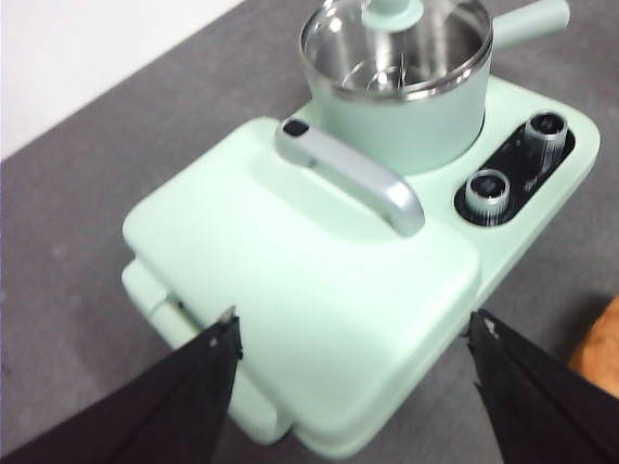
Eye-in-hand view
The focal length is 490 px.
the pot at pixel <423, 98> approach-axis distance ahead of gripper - 25.4 cm
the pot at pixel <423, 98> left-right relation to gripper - right
